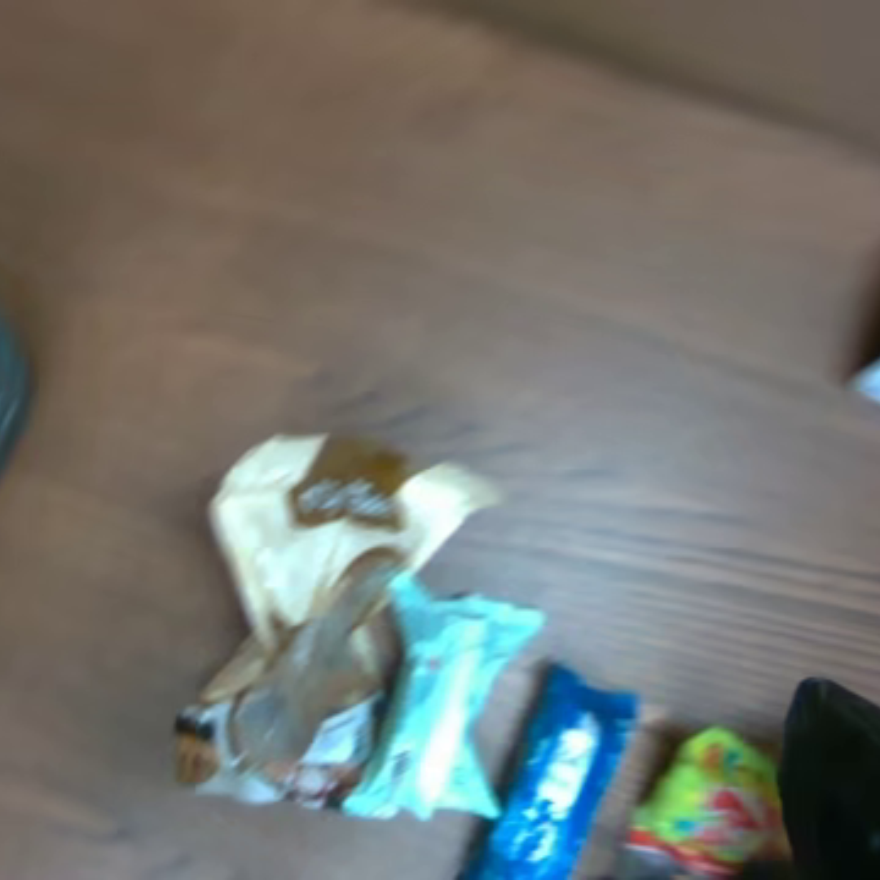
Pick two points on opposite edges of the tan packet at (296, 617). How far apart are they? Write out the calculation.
True size: about 18.3 cm
Opposite edges: (211, 790), (382, 446)
Apparent size = sqrt((382 - 211)^2 + (790 - 446)^2) = 384 px
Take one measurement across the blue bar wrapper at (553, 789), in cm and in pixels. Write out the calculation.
True size: about 4.3 cm
Opposite edges: (516, 773), (595, 807)
Apparent size = sqrt((595 - 516)^2 + (807 - 773)^2) = 86 px
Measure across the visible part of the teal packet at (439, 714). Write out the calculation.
True size: about 11.2 cm
Opposite edges: (416, 814), (467, 598)
Apparent size = sqrt((467 - 416)^2 + (814 - 598)^2) = 222 px
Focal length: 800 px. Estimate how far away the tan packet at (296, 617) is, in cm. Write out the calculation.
Depth = focal length * true size / apparent size = 800 * 18.3 / 384 = 38.1 cm
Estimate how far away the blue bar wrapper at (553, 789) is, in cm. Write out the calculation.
Depth = focal length * true size / apparent size = 800 * 4.3 / 86 = 40.0 cm
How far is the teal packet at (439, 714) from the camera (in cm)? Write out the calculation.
Depth = focal length * true size / apparent size = 800 * 11.2 / 222 = 40.4 cm
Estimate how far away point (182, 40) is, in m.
0.518
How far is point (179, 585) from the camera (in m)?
0.460
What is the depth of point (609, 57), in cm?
51.3
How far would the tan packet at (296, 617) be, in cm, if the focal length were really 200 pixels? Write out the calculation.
Depth = focal length * true size / apparent size = 200 * 18.3 / 384 = 9.5 cm
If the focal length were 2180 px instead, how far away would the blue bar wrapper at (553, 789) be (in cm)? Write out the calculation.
Depth = focal length * true size / apparent size = 2180 * 4.3 / 86 = 109.0 cm
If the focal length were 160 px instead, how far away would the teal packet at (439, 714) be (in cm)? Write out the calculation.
Depth = focal length * true size / apparent size = 160 * 11.2 / 222 = 8.1 cm
